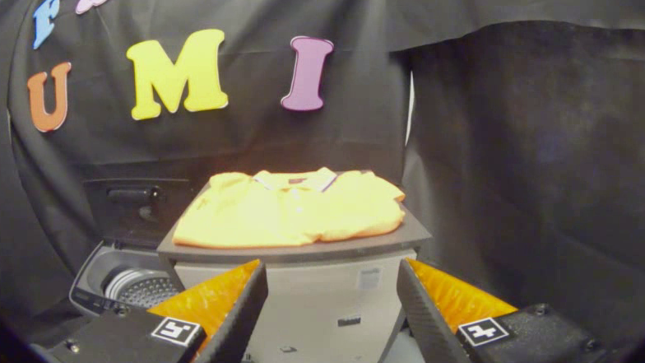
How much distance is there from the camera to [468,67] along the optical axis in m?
0.520

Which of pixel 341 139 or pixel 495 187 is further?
pixel 341 139

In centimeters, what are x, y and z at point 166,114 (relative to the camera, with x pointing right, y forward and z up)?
(-53.9, 76.5, 25.0)

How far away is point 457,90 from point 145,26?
1.019 meters

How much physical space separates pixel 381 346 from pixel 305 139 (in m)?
0.781

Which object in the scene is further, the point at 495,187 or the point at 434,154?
the point at 434,154

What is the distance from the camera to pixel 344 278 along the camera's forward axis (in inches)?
14.21

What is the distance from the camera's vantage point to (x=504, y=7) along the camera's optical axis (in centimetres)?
26.8

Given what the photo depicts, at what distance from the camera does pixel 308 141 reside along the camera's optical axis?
0.927m

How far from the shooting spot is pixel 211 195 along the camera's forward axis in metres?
0.420

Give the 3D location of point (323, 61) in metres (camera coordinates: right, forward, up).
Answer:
(0.000, 0.796, 0.454)

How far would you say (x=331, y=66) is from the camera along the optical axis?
81.0 cm

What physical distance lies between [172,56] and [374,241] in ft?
2.785

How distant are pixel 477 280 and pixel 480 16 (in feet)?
2.552

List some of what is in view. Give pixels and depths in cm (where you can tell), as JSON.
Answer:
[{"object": "pale box-like stand", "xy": [330, 322], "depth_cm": 41.7}, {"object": "washing machine", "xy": [126, 285]}, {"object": "folded yellow shirt", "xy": [290, 209], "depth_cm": 39.1}]

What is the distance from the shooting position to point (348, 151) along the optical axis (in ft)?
3.063

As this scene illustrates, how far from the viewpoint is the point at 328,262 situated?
34.4cm

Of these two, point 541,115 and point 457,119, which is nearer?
point 541,115
